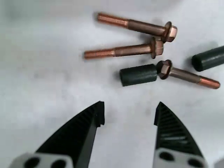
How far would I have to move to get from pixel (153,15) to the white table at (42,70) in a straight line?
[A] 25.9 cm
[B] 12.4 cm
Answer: [B] 12.4 cm
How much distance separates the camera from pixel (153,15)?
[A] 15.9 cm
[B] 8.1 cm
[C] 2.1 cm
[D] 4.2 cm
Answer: [A] 15.9 cm
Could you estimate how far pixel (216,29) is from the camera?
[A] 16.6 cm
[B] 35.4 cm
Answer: [A] 16.6 cm
